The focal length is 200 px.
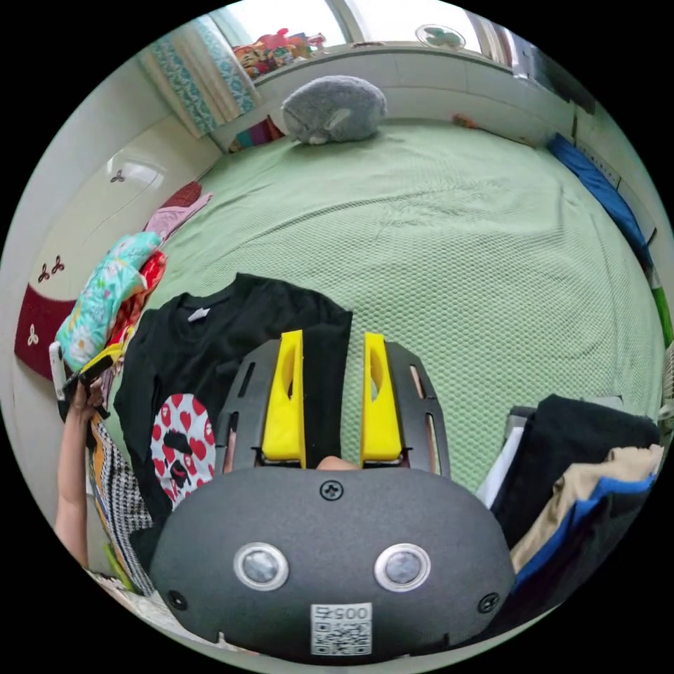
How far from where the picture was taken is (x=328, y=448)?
0.556 feet

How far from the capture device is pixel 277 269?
10.82 inches

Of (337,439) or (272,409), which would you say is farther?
(337,439)

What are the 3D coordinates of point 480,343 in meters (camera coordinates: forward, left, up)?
(0.166, -0.142, -0.004)

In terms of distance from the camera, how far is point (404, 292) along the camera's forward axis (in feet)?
0.68

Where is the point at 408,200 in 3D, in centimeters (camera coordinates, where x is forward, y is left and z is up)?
(27.6, -12.1, 24.1)

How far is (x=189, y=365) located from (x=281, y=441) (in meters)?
0.28

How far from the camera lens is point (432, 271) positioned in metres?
0.21

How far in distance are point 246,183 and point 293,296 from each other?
613mm

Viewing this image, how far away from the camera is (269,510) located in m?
0.04

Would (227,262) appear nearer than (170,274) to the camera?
Yes

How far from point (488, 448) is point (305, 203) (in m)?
0.47

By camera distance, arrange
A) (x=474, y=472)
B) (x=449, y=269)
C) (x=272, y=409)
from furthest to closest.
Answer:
(x=449, y=269) → (x=474, y=472) → (x=272, y=409)

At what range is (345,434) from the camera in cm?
17.7

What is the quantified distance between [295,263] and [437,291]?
7.74 inches

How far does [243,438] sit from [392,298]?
19.3 centimetres

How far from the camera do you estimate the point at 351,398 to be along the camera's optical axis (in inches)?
7.38

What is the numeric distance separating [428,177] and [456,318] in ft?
1.11

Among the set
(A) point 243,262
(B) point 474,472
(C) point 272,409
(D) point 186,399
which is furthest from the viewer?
(A) point 243,262

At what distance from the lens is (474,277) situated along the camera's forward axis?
0.621 ft

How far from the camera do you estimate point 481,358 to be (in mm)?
162

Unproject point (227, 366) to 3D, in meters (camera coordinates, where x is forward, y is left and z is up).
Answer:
(0.229, 0.146, -0.035)

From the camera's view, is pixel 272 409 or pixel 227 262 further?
pixel 227 262
